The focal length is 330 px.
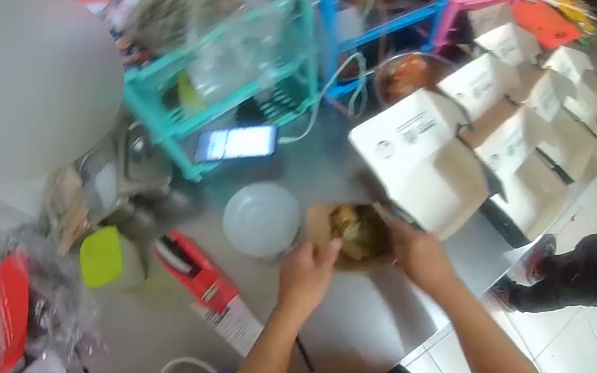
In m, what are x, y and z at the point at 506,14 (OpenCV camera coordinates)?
(0.518, -0.490, 0.674)

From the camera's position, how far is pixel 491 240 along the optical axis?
56.7 cm

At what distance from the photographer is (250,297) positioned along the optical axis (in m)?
0.652

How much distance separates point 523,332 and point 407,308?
172.9 cm

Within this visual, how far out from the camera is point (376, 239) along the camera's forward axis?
0.529 m

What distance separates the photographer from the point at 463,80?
571 millimetres

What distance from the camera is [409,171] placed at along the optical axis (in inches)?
22.34

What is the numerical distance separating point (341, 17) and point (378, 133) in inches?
8.46

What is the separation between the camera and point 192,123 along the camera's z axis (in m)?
0.515

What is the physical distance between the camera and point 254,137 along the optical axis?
24.76 inches

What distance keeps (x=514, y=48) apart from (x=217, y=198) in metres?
0.792

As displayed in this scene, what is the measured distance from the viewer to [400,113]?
22.75 inches

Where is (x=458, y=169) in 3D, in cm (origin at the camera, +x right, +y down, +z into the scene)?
(32.3, -4.3, 62.4)

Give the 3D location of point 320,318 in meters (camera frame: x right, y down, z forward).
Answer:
(0.034, 0.227, 0.540)

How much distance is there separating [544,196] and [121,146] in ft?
2.833

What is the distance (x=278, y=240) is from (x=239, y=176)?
215 millimetres

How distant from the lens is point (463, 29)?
27.83 inches
